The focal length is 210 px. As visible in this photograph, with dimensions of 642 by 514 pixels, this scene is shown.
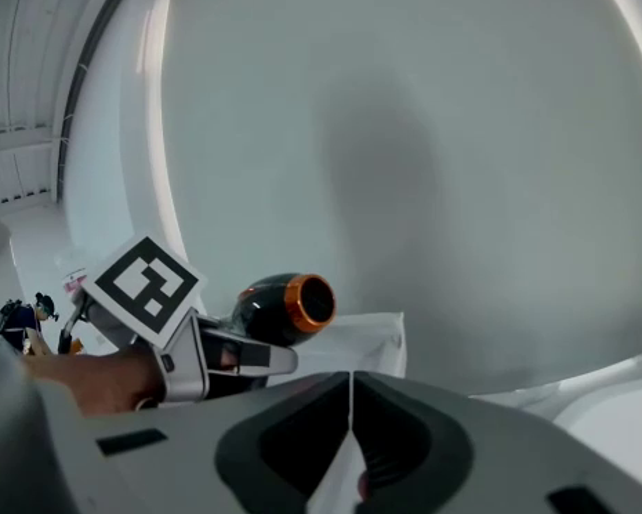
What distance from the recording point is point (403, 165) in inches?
13.96

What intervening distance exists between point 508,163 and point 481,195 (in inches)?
3.19

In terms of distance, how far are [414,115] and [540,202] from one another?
291mm

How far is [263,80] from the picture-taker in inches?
16.90

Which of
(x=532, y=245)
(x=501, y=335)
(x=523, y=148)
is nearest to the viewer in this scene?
(x=523, y=148)

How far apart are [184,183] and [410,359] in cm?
87.3

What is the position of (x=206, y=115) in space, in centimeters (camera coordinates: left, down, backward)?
(35.1, -41.6, -53.1)

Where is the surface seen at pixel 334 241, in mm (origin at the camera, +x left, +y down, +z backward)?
(-30, -35, -458)

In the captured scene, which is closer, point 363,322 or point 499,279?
point 363,322

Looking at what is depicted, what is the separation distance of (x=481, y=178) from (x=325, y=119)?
1.079 feet

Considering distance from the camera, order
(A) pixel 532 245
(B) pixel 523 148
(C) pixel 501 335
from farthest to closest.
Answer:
(C) pixel 501 335, (A) pixel 532 245, (B) pixel 523 148

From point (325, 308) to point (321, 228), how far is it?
30.0 centimetres

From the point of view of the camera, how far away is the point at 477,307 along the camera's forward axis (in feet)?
1.176

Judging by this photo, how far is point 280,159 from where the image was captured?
46.2cm

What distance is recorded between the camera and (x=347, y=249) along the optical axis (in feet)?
1.478

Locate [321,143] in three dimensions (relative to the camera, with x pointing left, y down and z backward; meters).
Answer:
(0.005, -0.239, -0.411)

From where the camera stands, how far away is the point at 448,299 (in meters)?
0.383

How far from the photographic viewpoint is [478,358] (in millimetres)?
380

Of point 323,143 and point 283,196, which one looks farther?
point 283,196

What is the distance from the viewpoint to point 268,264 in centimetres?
55.6

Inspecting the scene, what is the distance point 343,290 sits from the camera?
48.4 centimetres

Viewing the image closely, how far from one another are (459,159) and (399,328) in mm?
315
